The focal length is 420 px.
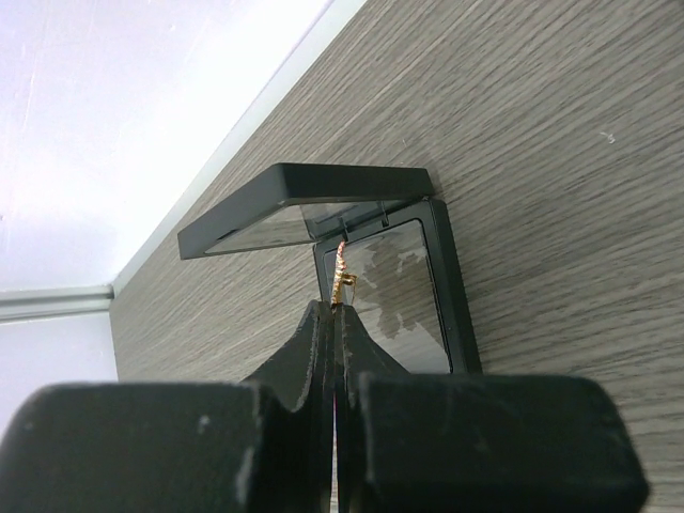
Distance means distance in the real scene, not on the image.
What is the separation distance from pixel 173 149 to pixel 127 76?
0.07m

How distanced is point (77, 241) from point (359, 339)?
0.38m

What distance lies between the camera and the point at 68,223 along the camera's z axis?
13.79 inches

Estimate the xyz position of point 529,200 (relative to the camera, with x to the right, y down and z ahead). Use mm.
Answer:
(59, -19, 133)

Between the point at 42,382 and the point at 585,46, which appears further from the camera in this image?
the point at 42,382

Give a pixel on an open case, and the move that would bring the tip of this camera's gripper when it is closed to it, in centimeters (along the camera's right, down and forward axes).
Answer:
(394, 289), offset (2.4, -0.6, 2.0)

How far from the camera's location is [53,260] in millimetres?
411

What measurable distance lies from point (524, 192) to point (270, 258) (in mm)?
149

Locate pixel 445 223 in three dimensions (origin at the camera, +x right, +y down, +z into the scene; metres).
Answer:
(0.037, -0.013, 0.154)

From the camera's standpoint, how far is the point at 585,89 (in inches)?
4.75

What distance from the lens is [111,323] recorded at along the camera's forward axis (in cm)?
50.2

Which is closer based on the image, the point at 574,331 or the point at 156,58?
the point at 574,331

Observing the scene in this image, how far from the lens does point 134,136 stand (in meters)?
0.27

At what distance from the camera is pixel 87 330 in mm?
517

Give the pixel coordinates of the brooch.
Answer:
(340, 274)

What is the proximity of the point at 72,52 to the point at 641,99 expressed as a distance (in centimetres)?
23.3

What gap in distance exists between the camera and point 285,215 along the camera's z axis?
125mm

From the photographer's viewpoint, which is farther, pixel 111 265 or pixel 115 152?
pixel 111 265

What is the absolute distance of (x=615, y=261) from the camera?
0.12 meters
